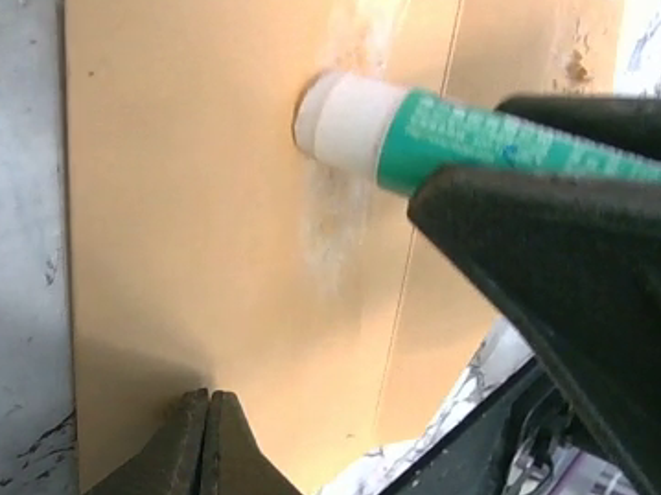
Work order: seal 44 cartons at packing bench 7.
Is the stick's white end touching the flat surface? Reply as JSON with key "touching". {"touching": true}
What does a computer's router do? Forwards data between networks
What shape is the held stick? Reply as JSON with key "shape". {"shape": "cylinder"}
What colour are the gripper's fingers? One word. Black
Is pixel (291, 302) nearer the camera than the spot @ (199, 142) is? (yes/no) No.
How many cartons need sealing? 44 cartons
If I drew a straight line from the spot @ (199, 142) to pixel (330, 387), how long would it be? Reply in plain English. Going straight from the spot @ (199, 142) to pixel (330, 387) covers 0.091m.
